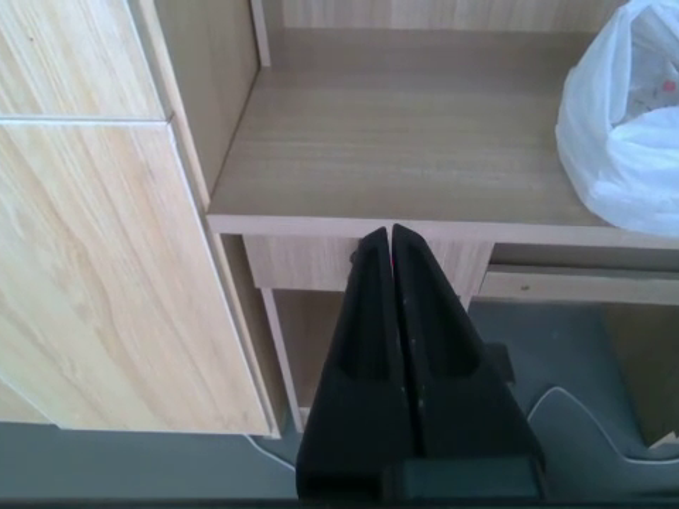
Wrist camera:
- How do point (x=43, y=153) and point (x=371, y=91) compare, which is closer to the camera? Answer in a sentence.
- Depth-wise, of point (x=43, y=153) and point (x=371, y=91), the nearer is point (x=43, y=153).
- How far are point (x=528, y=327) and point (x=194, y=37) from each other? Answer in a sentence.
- Point (x=528, y=327) and point (x=194, y=37) sit about 107.1 cm from each other.
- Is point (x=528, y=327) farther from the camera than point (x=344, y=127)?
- yep
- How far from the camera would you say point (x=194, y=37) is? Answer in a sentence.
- Relative to the camera, point (x=194, y=37) sits at a depth of 43.0 cm.
